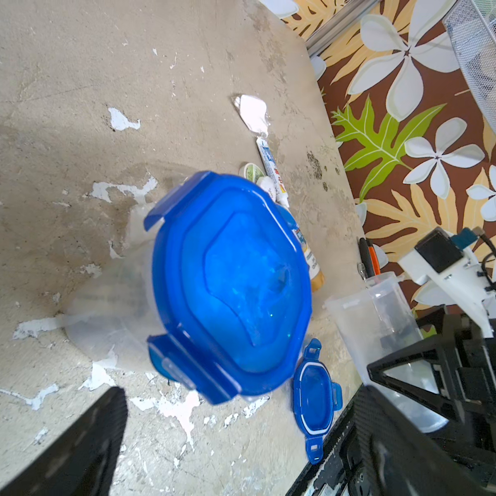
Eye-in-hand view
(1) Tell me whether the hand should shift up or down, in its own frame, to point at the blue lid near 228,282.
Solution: up
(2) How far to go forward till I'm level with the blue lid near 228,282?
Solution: about 2.4 cm
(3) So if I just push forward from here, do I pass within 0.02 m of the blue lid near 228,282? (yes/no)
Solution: no
